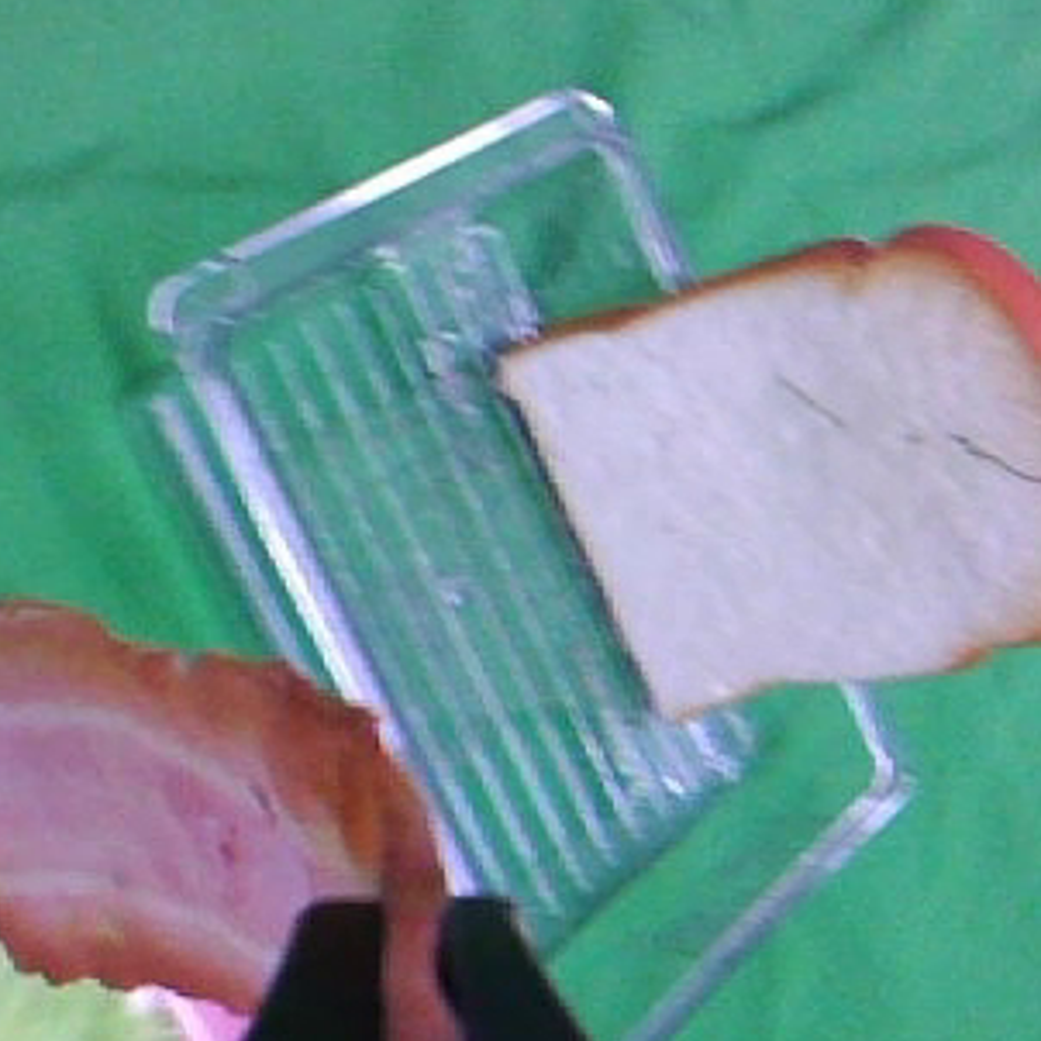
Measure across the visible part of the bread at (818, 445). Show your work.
True size ≈ 10.0 cm
Edge pixels: (761, 263), (892, 677)
Size in pixels = √((892 - 761)² + (677 - 263)²) = 434 px
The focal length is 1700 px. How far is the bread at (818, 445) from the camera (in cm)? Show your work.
Distance = focal length × true size / size in pixels = 1700 × 10.0 / 434 = 39.2 cm
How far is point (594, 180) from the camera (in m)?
0.457
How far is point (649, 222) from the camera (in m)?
0.415
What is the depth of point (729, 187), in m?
0.493
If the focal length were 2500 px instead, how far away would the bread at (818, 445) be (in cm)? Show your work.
Distance = focal length × true size / size in pixels = 2500 × 10.0 / 434 = 57.6 cm
